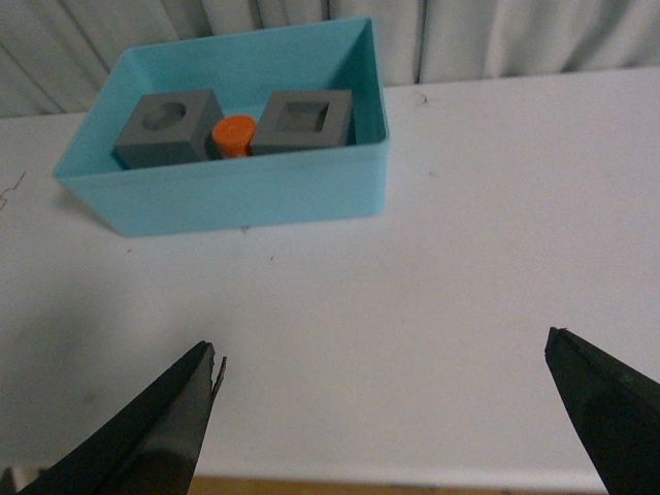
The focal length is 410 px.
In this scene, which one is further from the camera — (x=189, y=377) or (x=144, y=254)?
(x=144, y=254)

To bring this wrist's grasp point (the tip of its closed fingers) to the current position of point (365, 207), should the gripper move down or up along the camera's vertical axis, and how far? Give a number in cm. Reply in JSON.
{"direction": "up", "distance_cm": 6.8}

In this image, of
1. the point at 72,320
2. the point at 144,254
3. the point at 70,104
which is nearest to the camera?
the point at 72,320

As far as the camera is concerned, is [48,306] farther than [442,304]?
Yes

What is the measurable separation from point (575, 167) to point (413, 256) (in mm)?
215

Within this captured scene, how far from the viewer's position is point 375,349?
0.357 m

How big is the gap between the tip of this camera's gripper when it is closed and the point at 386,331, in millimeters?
273

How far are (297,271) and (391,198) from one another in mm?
134

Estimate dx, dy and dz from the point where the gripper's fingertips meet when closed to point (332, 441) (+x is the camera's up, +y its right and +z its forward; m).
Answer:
(-0.125, -0.006, 0.217)

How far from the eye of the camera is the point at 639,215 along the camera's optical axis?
0.404 m

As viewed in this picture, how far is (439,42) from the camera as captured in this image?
1.661ft

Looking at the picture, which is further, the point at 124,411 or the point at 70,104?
the point at 70,104

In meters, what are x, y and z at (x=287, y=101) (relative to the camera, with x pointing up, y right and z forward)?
(0.158, -0.045, 0.429)

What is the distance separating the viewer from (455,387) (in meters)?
0.330

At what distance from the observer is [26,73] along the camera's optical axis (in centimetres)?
57.8

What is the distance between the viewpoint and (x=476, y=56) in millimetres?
518

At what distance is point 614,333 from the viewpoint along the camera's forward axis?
342mm

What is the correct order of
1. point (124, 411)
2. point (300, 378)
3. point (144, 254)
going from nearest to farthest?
point (124, 411)
point (300, 378)
point (144, 254)

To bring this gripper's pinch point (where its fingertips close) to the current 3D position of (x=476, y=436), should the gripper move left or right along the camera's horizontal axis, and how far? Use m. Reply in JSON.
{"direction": "right", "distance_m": 0.103}

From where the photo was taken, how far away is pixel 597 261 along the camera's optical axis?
1.250 ft

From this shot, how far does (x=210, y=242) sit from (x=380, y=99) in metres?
0.229

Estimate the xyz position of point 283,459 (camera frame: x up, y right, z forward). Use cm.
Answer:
(-16.0, -3.7, 31.5)

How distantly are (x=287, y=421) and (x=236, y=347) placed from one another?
0.271 ft

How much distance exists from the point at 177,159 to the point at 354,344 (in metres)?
0.263

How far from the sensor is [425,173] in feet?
1.532

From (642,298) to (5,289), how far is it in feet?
2.074

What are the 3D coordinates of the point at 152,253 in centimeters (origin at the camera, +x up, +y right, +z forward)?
(-0.1, -19.5, 44.6)
